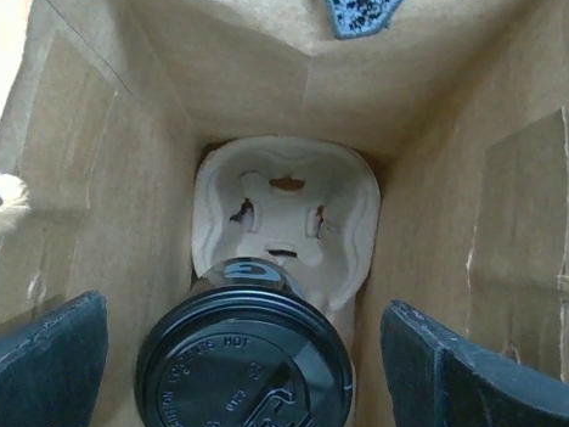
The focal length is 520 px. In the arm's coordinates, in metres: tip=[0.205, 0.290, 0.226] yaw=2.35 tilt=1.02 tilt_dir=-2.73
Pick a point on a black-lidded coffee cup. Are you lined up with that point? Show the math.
Black-lidded coffee cup: pixel (231, 374)
Spot straight below the gripper: (153, 293)
Error right in the image: about 0.017 m
Error up in the image: about -0.030 m
Image right, in the arm's axes = (cos(yaw), sin(yaw)) = (cos(2.35), sin(2.35)) = (-0.703, 0.711)
Image up, in the arm's axes = (-sin(yaw), cos(yaw)) = (-0.711, -0.703)
Move = error right * image right + error up * image up = 0.017 * (-0.703, 0.711) + (-0.030) * (-0.711, -0.703) = (0.009, 0.033) m
Target = tip + move = (0.205, 0.290) + (0.009, 0.033) = (0.214, 0.323) m
Length of the move = sqrt(0.009^2 + 0.033^2) = 0.034 m
Lined up (within 0.02 m)? 0.034 >= 0.02, so no
